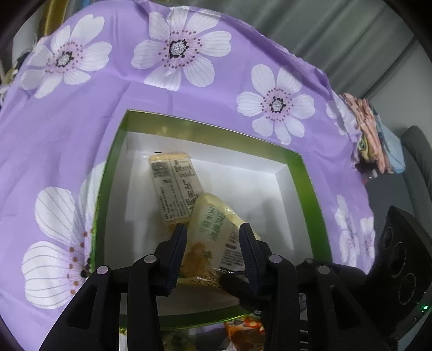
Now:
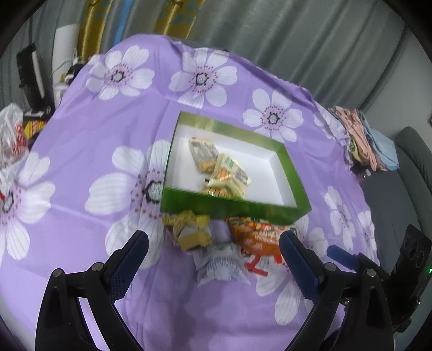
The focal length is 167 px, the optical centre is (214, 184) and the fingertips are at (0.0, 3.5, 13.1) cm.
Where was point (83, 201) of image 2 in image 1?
[22, 286]
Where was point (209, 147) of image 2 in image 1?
[183, 174]
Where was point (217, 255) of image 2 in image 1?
out of view
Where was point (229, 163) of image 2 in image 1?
[214, 222]
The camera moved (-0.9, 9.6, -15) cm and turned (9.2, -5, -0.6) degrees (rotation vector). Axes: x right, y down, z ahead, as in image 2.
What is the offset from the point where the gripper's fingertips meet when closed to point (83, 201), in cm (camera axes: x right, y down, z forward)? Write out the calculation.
In image 1: (22, 286)
Lens distortion: too large to triangulate
Depth ≈ 20.1 cm
Right of the camera ≈ -20.5 cm
Down from the camera ≈ 2.6 cm
Offset = (right, down, depth) - fingertips = (-20.5, 2.6, 20.1) - (0.0, 3.5, 13.1) = (-20.5, -0.9, 7.0) cm
Between the fingers? no
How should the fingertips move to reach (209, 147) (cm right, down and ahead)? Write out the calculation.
In image 1: (183, 174)
Lens distortion: small
Corrected for the turn = (183, 174) rotated by (-9.2, 5, 0.6) degrees = (198, 201)
Parallax in y = 201 - 147 = 54 px
Pixels from centre = 201 - 184 = 17 px
Depth = (focal length · move down - pixels from centre · move ahead) / parallax = (167 · 9.6 - 17 · (-15)) / 54 = (1603.2 - (-255)) / 54 = 1858.2 / 54 = 34.4 cm
Right of the camera = (x - centre x) · depth / focal length = (209 - 214) · 34.4 / 167 = -1.0 cm
Down from the camera = (y - centre y) · depth / focal length = (147 - 184) · 34.4 / 167 = -7.6 cm
Offset = (right, down, depth) - fingertips = (-1.0, -7.6, 34.4) - (0.0, 3.5, 13.1) = (-1.0, -11.1, 21.3) cm
Between the fingers? no
